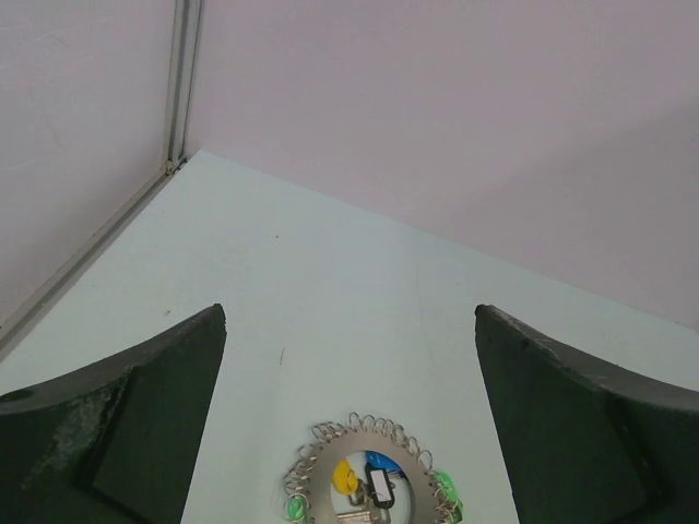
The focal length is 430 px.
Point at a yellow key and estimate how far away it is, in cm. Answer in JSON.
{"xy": [345, 480], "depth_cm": 40.9}
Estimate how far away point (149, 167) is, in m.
0.69
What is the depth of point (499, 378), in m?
0.13
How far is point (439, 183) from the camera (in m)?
0.75
